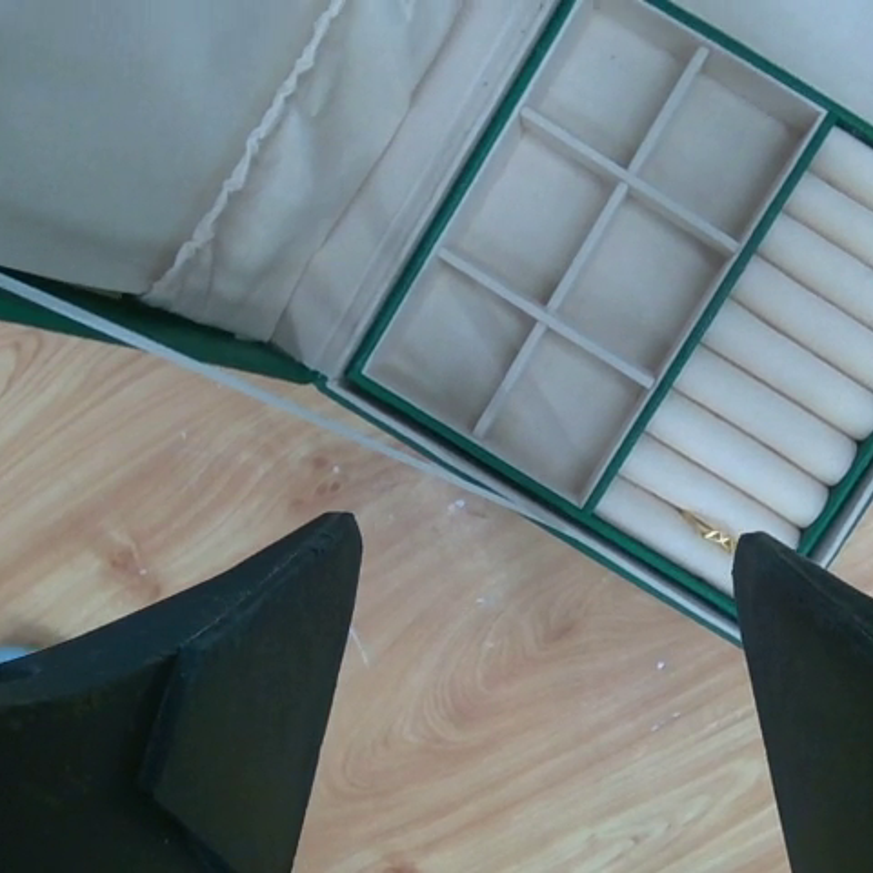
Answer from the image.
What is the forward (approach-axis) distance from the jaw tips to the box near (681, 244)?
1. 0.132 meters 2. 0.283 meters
1
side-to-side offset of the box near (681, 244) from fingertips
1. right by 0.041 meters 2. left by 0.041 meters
1
